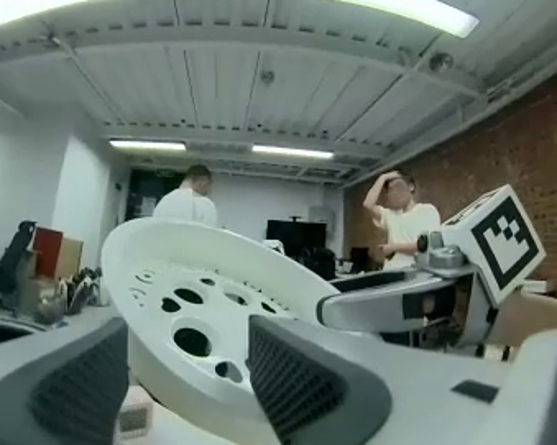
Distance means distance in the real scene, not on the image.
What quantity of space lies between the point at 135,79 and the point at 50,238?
7.462ft

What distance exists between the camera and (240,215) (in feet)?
16.576

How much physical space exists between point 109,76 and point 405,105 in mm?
3668

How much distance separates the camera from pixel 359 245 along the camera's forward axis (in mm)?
5064

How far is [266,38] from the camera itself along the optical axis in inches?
69.80

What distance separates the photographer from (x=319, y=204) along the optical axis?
5528mm

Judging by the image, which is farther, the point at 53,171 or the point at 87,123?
the point at 87,123

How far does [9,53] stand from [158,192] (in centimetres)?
360.6

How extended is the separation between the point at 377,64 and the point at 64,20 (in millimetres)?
2803

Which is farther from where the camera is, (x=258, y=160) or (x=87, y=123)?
(x=258, y=160)

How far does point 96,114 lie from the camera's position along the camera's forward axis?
277.3 cm

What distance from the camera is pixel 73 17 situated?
117.3 centimetres

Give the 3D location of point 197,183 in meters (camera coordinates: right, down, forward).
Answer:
(-0.454, -0.229, 1.370)

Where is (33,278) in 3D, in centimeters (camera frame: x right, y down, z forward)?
(-267.0, 74.2, 187.9)

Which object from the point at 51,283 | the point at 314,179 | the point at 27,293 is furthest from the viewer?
the point at 314,179

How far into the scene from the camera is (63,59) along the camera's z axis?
5.217 feet

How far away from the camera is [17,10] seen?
0.639 m
